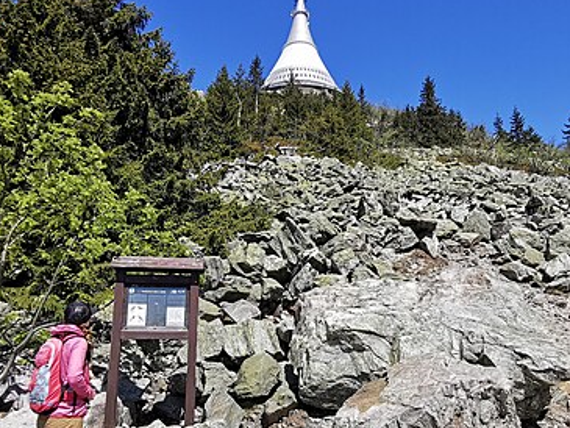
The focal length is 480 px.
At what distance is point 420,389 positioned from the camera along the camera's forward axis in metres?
4.53

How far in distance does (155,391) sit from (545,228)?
535 inches

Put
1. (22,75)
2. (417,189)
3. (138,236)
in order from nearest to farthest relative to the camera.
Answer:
(22,75), (138,236), (417,189)

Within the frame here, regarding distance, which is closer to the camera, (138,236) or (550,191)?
(138,236)

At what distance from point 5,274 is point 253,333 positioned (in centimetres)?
360

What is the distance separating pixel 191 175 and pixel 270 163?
47.6 ft

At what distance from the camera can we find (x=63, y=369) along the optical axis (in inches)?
157

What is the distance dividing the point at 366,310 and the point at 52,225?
13.5 feet

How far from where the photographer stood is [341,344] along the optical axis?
5917 mm

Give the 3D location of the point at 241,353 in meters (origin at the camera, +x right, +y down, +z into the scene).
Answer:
(-0.61, 1.97, 6.70)

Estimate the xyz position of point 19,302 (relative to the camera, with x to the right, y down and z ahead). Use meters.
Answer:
(-3.71, 1.24, 6.78)

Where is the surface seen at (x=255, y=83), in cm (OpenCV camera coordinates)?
(-355, -1571, 5893)

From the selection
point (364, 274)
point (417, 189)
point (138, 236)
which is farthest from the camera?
point (417, 189)

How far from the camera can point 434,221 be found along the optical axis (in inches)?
565

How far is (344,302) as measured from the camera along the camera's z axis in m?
6.54

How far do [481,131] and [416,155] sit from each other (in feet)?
49.3

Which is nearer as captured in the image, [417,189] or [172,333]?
[172,333]

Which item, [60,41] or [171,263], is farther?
[60,41]

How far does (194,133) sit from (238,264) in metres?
3.66

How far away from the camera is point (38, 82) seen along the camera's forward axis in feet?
33.2

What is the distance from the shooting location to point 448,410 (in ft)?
14.2

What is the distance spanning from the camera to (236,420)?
5.88 meters

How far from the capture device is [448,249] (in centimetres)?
1415
